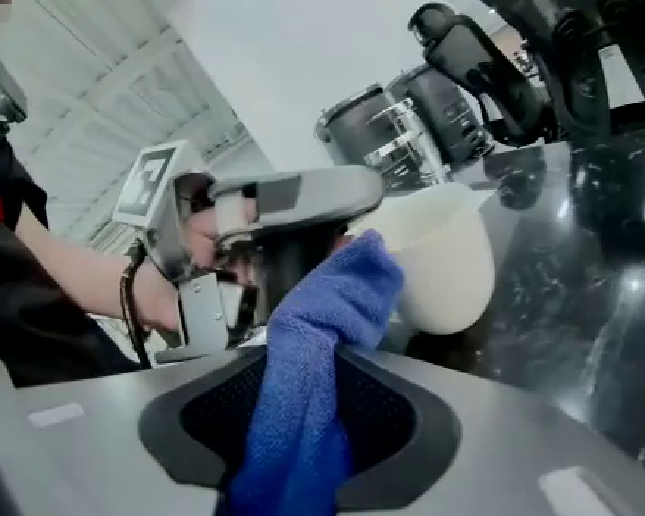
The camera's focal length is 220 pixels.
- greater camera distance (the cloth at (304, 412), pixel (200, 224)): Pixel (200, 224).
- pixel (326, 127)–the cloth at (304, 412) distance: 155.0 cm.
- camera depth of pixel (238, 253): 14.4 cm.
